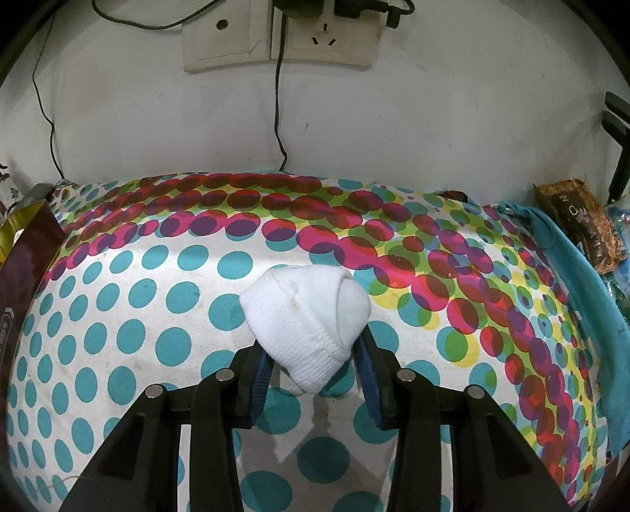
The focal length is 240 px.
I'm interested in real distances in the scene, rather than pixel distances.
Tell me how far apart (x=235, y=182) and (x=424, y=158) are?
0.190m

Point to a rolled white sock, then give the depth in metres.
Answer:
(305, 315), 0.087 metres

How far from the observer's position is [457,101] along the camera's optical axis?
156 mm

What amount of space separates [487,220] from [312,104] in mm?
216

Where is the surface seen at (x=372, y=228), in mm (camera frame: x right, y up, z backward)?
(46, 31, -186)

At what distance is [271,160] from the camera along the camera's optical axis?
227 millimetres

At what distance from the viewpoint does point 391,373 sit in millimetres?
78

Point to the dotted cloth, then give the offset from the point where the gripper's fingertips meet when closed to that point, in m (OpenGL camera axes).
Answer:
(119,315), offset (-0.133, 0.004, 0.007)

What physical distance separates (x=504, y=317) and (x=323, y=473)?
16.1cm

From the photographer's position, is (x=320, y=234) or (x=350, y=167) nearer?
(x=320, y=234)

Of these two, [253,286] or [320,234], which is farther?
[320,234]

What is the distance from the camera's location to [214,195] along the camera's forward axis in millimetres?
204

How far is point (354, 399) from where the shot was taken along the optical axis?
0.351 feet

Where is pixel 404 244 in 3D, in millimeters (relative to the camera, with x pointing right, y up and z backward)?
(69, 18, -178)

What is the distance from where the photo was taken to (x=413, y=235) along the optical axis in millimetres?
185

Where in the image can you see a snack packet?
(582, 224)

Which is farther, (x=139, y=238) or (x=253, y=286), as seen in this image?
(x=139, y=238)

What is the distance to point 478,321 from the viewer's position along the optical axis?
0.447 ft

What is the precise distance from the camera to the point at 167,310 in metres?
0.130

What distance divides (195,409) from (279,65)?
0.226 meters
